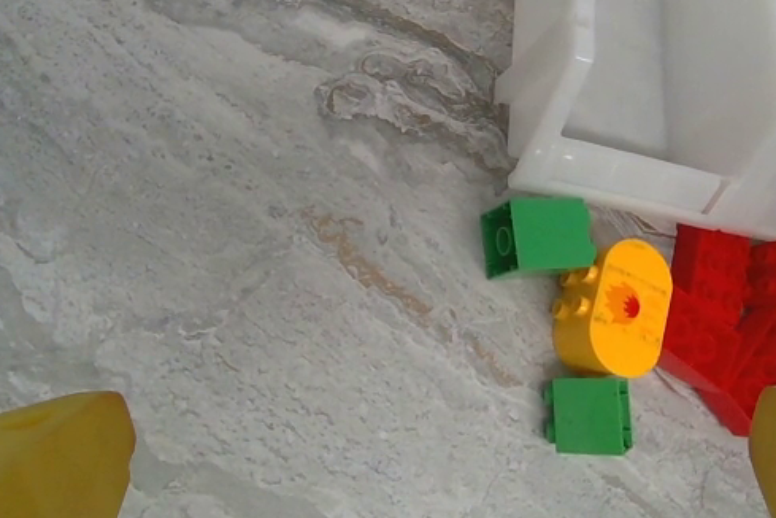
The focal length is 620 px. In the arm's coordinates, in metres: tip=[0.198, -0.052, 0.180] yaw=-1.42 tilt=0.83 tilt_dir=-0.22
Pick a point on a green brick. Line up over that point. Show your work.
Green brick: pixel (529, 234)
Going straight down, the gripper lands at: (282, 405)
Offset right in the image ≈ 0.097 m
Offset up in the image ≈ 0.070 m
Image right, in the arm's axes = (cos(yaw), sin(yaw)) = (cos(-1.42), sin(-1.42)) = (0.150, -0.989)
Image up, in the arm's axes = (-sin(yaw), cos(yaw)) = (0.989, 0.150)
Move = offset right × image right + offset up × image up = 0.097 × (0.150, -0.989) + 0.070 × (0.989, 0.150) = (0.084, -0.085) m
Goal = tip + move = (0.198, -0.052) + (0.084, -0.085) = (0.282, -0.137) m
Length of the move = √(0.084² + (-0.085)²) = 0.120 m
Lined up before the move (within 0.02 m)? 0.120 ≥ 0.02, so no
